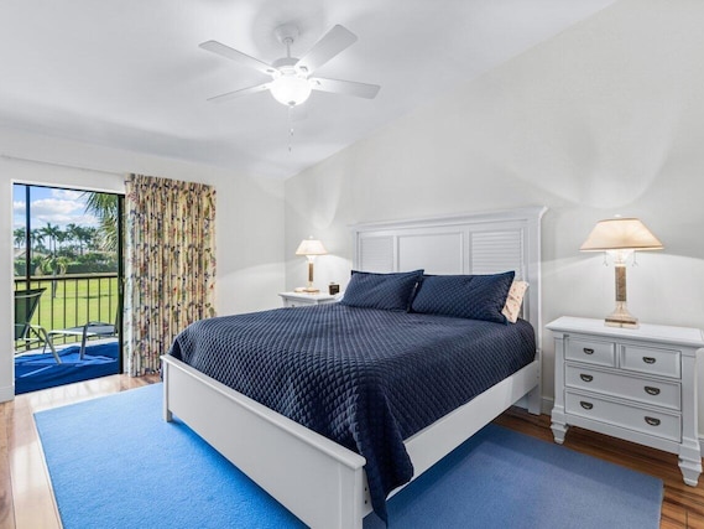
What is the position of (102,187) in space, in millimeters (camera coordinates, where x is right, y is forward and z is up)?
(-2453, 3713, 751)

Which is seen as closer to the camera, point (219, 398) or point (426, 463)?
point (426, 463)

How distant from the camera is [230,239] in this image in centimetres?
474

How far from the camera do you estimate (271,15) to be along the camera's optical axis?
2.32 m

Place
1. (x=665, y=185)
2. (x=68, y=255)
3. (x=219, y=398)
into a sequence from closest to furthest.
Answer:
(x=219, y=398)
(x=665, y=185)
(x=68, y=255)

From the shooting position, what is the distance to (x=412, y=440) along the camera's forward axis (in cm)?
170

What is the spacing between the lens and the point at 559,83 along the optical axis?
2988 millimetres

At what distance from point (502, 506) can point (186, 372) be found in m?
1.93

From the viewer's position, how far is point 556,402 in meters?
2.62

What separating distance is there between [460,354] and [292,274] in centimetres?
350

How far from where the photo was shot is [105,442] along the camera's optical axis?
8.05ft

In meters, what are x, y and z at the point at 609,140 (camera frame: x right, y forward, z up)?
(1.77, 2.78, 0.86)

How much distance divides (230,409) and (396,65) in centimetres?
272

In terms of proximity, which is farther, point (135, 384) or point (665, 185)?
point (135, 384)

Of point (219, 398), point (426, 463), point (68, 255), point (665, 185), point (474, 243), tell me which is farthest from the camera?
point (68, 255)

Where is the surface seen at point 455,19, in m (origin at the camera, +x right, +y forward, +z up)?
(0.69, 2.63, 1.64)

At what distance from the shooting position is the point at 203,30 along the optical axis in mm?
2358

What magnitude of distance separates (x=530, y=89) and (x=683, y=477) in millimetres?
2725

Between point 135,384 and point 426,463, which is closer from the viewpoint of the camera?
point 426,463

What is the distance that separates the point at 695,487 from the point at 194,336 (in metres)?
2.99

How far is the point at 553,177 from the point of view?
3036 millimetres

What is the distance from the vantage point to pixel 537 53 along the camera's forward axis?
10.1 ft

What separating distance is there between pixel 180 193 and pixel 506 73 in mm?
3380
